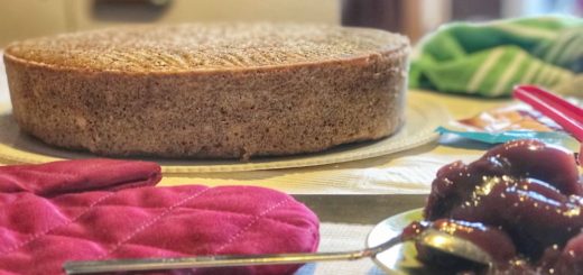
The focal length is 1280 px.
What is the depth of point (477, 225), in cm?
58.4
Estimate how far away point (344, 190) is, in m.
0.742
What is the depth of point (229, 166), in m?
0.776
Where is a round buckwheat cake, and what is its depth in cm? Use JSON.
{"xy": [210, 88], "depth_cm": 77.6}
